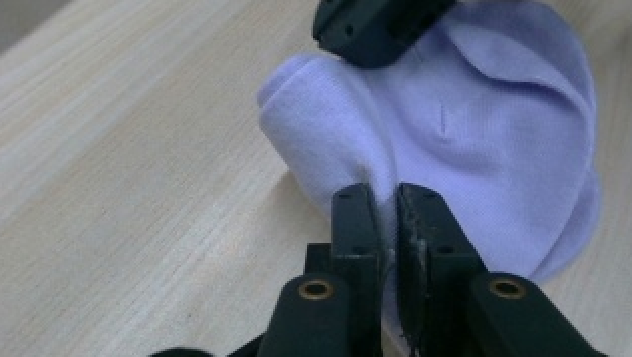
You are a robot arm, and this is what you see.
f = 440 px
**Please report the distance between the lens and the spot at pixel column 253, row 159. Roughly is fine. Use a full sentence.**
The z-distance from the camera to the spot at pixel column 253, row 159 is 0.14 m.

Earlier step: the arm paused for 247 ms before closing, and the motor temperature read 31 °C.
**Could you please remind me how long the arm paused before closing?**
247 ms

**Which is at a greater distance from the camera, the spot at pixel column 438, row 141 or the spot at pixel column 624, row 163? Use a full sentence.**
Between the spot at pixel column 438, row 141 and the spot at pixel column 624, row 163, the more distant from the lens is the spot at pixel column 624, row 163.

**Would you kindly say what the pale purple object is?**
It is a soft piece of folded fabric.

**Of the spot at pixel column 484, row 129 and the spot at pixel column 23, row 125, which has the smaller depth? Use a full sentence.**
Of the spot at pixel column 484, row 129 and the spot at pixel column 23, row 125, the camera is closer to the spot at pixel column 484, row 129.

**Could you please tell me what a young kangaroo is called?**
A young kangaroo is called a joey.

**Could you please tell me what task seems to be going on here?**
Gripping or handling fabric

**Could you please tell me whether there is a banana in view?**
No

